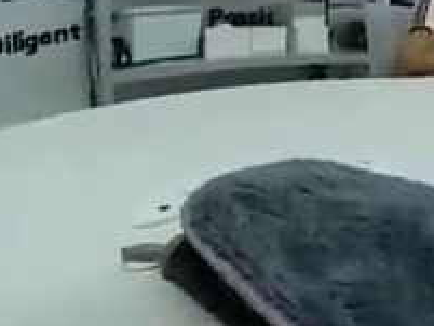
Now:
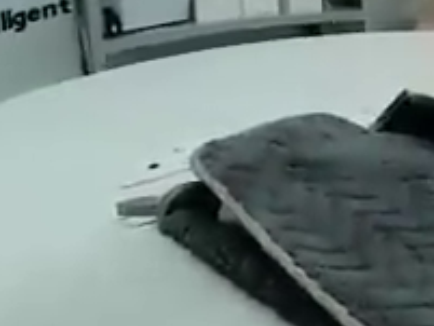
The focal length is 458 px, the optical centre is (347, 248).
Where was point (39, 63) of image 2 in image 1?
[49, 89]
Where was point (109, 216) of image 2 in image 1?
[114, 258]
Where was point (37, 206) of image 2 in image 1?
[43, 237]
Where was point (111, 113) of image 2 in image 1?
[117, 148]
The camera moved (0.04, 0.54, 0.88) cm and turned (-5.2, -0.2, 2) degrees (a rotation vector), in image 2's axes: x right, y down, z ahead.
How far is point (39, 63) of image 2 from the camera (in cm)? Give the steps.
In image 1: (49, 89)
Lens distortion: too large to triangulate
Depth ≈ 186.7 cm
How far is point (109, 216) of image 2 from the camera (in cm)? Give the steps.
In image 1: (114, 258)
Lens distortion: too large to triangulate
Depth ≈ 28.2 cm
